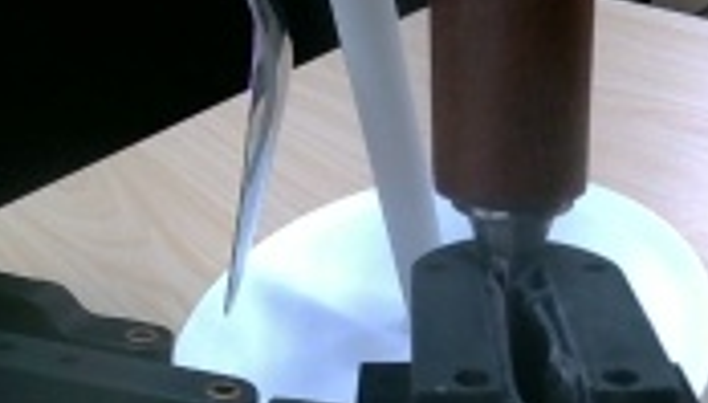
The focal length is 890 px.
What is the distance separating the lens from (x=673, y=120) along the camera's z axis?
0.437 m

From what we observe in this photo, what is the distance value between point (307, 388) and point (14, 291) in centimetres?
18.3

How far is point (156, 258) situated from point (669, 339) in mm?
247

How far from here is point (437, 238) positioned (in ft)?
1.026

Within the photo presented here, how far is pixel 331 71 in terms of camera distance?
0.575 metres

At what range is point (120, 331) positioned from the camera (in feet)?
0.493

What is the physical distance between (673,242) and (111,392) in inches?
10.34

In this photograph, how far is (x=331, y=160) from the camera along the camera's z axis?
1.568ft

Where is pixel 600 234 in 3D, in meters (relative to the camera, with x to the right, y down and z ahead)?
(0.101, 0.013, 0.355)

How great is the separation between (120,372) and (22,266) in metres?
0.348

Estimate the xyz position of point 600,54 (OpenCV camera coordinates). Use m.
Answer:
(0.145, -0.086, 0.515)

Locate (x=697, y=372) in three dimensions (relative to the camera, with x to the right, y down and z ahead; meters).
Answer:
(0.114, 0.056, 0.280)

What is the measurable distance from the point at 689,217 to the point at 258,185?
7.70 inches

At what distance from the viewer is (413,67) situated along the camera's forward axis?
55.6 centimetres

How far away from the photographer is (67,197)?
512mm

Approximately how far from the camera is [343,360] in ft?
1.072

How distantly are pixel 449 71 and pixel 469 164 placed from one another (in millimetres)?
11

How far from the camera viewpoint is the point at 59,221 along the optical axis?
1.608ft
